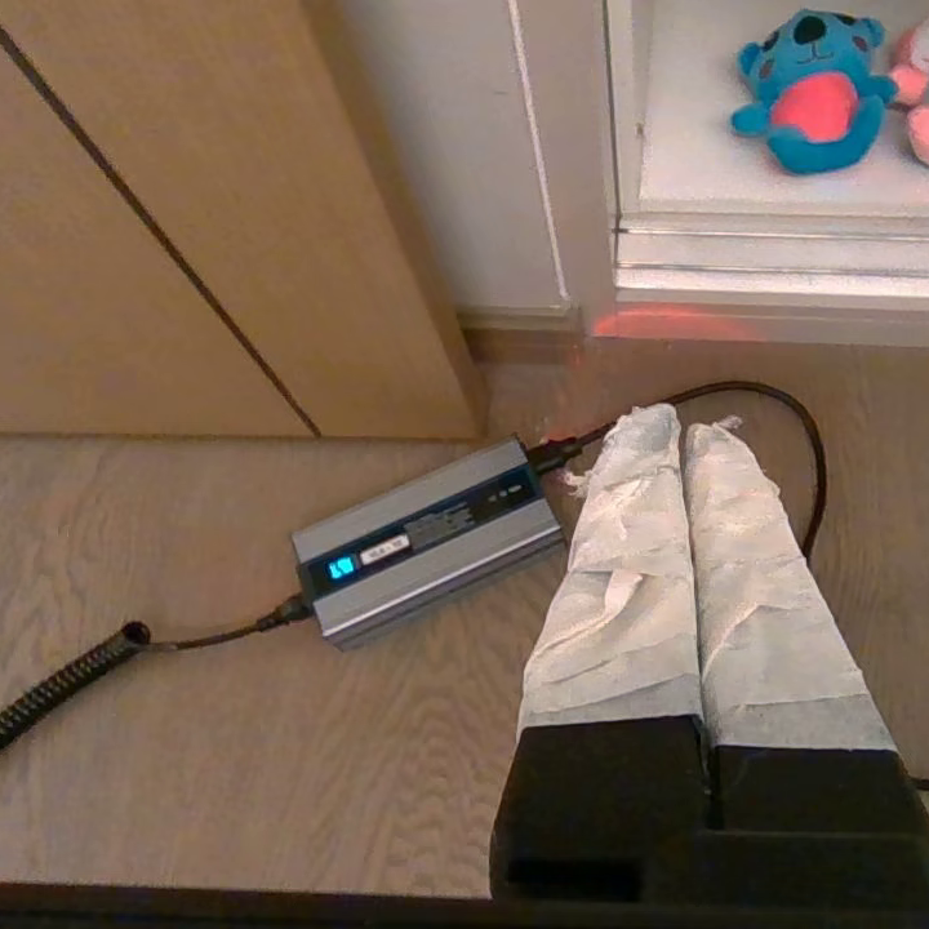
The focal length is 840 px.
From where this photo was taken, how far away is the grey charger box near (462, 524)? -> It's about 75.2 centimeters away.
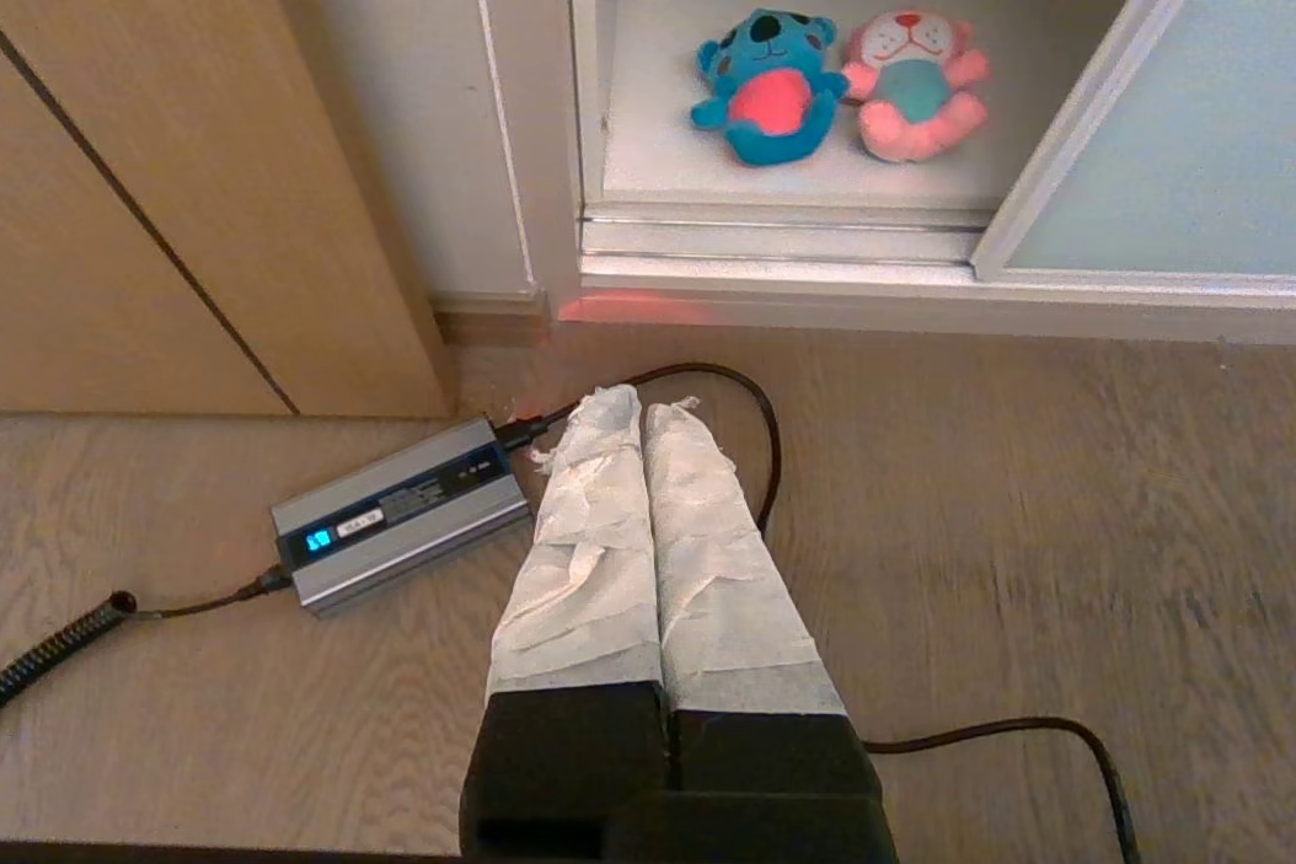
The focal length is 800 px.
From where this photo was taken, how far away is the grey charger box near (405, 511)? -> It's about 74.9 centimeters away.
